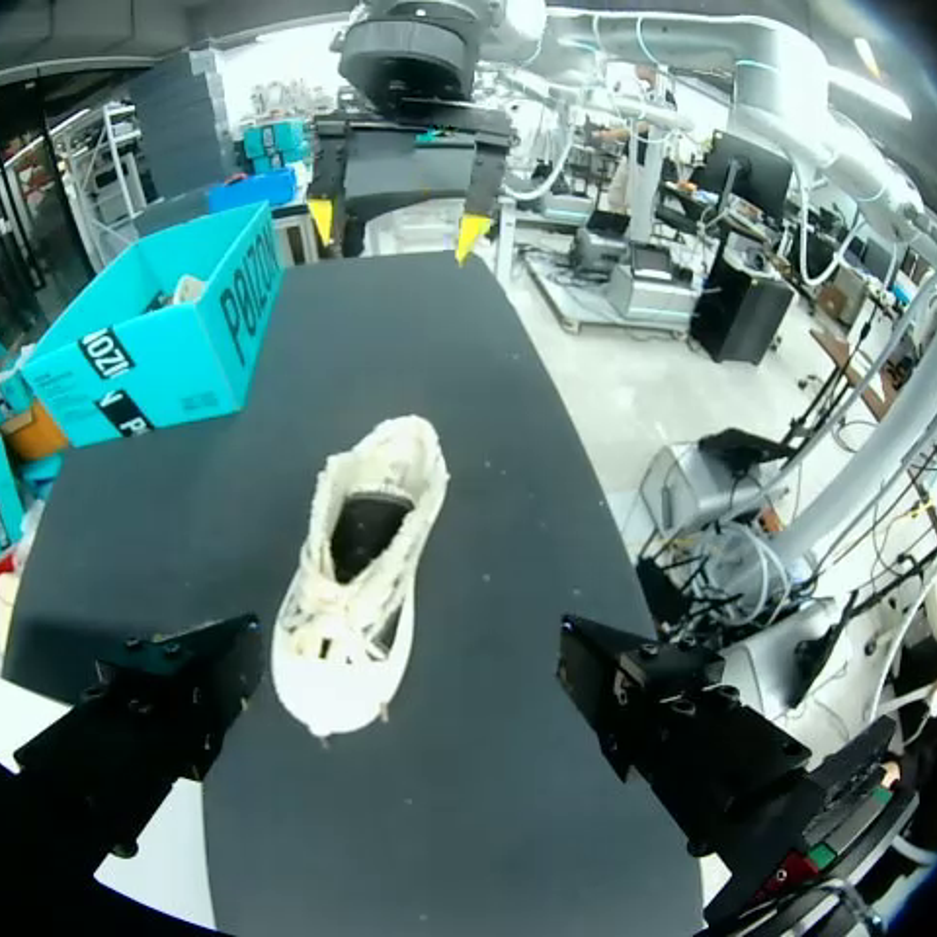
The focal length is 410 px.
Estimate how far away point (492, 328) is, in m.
0.541
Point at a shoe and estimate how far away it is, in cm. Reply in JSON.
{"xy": [342, 645], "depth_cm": 23.6}
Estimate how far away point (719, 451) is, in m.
0.896
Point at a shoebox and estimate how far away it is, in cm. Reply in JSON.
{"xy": [125, 366], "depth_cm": 36.4}
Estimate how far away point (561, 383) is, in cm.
157.8
